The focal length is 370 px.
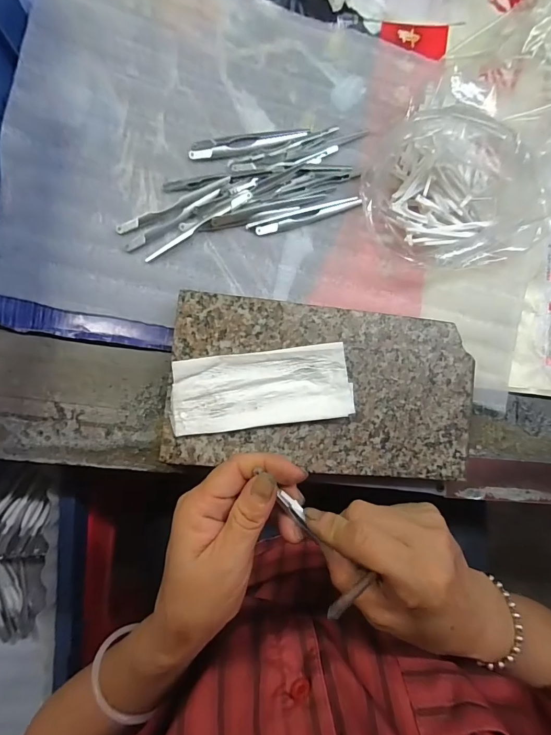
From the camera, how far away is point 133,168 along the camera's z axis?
335mm

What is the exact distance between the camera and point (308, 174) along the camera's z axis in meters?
0.332

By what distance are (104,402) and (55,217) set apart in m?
0.158

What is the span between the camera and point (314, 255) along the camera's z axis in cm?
33.0

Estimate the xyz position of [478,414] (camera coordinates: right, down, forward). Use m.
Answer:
(0.187, 0.044, 0.319)

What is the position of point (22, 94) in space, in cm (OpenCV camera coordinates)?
(-19.9, -21.5, 32.5)

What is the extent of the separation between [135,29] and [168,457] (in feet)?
1.178

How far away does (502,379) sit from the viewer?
31.9 cm

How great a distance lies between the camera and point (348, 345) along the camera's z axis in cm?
29.3

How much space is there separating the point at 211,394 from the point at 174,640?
0.157m

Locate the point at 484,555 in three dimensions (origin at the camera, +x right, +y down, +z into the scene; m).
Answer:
(0.273, 0.246, 0.439)

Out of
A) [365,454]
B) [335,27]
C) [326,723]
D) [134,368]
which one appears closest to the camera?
[326,723]

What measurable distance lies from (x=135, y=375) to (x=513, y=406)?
13.28 inches

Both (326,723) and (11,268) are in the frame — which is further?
(11,268)

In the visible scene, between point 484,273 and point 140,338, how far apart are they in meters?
0.315

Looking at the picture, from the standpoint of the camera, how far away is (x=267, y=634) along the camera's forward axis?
0.257 metres

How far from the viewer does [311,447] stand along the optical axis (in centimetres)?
28.2

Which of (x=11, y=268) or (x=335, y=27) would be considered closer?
(x=11, y=268)

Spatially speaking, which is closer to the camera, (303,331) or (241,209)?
(303,331)

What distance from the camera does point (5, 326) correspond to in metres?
0.316

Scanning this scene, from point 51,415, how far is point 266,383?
0.178 m

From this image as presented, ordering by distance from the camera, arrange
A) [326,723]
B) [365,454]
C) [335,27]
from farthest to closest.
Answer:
[335,27] > [365,454] > [326,723]

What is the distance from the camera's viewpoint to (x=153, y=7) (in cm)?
34.3
